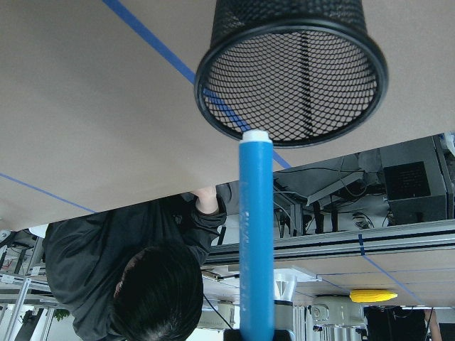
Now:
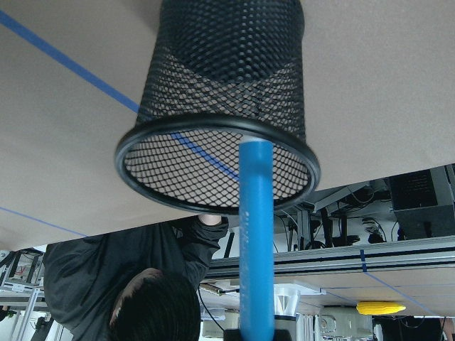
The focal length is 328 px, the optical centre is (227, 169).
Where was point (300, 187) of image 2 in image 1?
[356, 113]
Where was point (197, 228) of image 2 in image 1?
[195, 217]
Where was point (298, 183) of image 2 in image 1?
[354, 109]
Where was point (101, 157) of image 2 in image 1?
[129, 117]
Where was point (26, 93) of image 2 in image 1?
[69, 41]
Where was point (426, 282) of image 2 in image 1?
[421, 266]
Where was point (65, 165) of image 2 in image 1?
[90, 127]
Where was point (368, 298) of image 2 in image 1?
[362, 286]
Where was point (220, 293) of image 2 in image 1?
[218, 278]
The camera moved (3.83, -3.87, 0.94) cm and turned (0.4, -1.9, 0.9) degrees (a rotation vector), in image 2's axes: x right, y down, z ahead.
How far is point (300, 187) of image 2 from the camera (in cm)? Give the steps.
Match in image 1: (356, 113)
Lens distortion: small
With the camera's turn undone = (356, 113) rotated by (-0.4, 1.9, -0.9) degrees = (368, 112)
Disparity in y = 112 - 187 = -75 px
Pixels from centre = 112 - 169 = -57 px
Depth = (focal length * move down - pixels from centre * move ahead) / disparity = (328 * (-3.87) - (-57) * 0.94) / (-75) = (-1269.36 - (-53.58)) / (-75) = -1215.78 / (-75) = 16.2 cm
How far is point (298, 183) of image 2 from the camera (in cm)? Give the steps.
Match in image 1: (354, 109)
Lens distortion: small
With the camera's turn undone = (354, 109) rotated by (-0.4, 1.9, -0.9) degrees = (366, 108)
Disparity in y = 108 - 183 = -75 px
Pixels from centre = 108 - 169 = -61 px
Depth = (focal length * move down - pixels from centre * move ahead) / disparity = (328 * (-3.87) - (-61) * 0.94) / (-75) = (-1269.36 - (-57.34)) / (-75) = -1212.02 / (-75) = 16.2 cm
